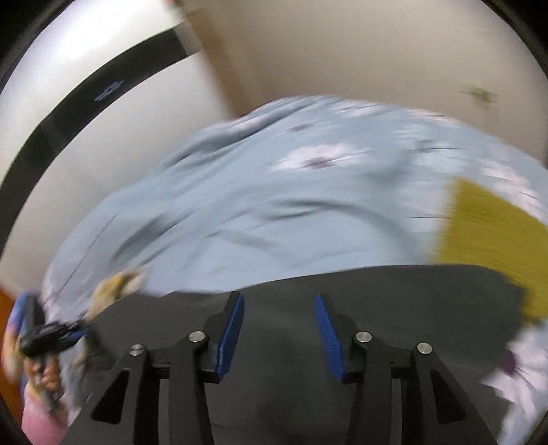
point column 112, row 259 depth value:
44 centimetres
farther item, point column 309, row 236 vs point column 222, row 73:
point column 222, row 73
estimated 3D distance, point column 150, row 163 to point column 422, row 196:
138 centimetres
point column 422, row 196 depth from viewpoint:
29 centimetres
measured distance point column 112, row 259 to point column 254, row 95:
277 centimetres
